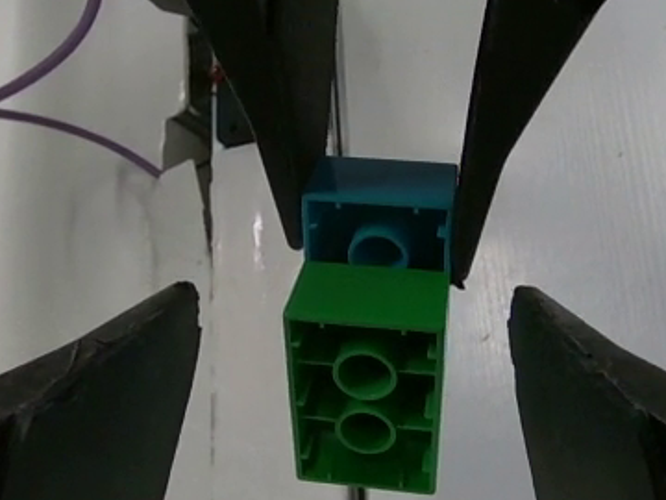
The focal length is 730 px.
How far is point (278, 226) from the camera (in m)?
0.473
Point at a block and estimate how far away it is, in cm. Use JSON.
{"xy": [372, 212], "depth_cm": 15.3}
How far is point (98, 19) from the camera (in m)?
0.614
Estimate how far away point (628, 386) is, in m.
0.091
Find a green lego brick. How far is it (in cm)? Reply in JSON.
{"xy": [365, 326], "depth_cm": 13.9}
